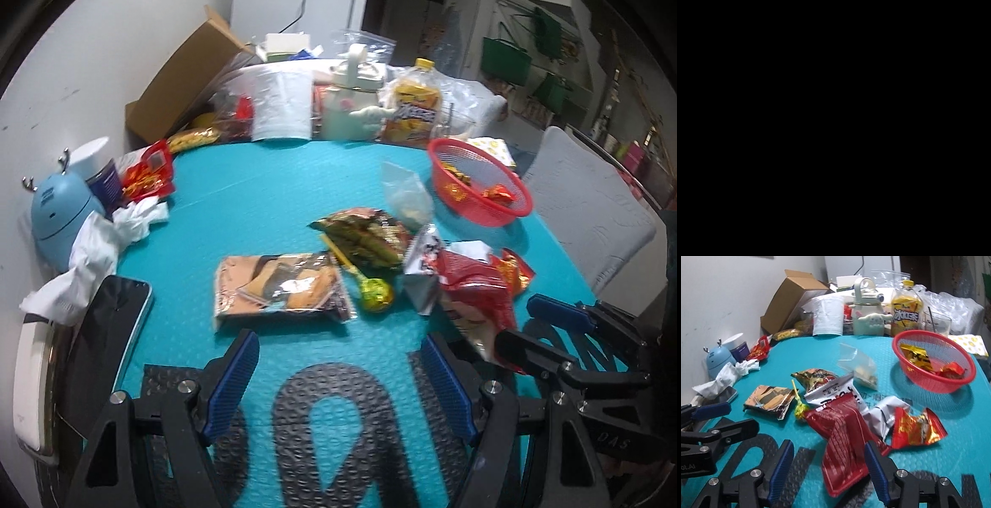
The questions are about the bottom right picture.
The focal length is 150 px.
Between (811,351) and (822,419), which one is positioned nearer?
(822,419)

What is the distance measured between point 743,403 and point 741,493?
0.878ft

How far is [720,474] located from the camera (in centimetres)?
14.7

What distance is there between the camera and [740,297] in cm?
41.0

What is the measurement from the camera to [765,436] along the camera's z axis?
8.01 inches

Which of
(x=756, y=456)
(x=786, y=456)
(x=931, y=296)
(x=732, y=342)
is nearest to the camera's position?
(x=786, y=456)

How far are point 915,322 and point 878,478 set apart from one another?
1.341 feet

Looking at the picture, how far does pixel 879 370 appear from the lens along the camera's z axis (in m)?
0.307

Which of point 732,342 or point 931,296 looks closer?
point 732,342

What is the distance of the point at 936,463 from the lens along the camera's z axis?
14.1cm

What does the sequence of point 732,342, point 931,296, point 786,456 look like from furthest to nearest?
point 931,296, point 732,342, point 786,456

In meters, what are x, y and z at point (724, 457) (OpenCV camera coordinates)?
(-0.177, 0.113, 0.172)

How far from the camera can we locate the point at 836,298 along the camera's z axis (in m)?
0.409

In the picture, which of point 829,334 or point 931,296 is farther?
point 931,296

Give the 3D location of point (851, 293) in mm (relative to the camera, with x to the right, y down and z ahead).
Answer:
(49, -268, 406)

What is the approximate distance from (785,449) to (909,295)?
1.458 feet

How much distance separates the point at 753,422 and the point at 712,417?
0.300 feet

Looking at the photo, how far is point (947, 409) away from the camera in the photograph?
20.7 centimetres

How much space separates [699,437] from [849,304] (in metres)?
0.510

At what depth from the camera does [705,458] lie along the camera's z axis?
2.37 inches

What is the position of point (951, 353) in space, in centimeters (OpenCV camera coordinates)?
(26.4, -7.7, 27.5)

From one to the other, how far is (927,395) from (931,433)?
9.4 centimetres

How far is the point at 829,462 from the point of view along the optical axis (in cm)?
12.1
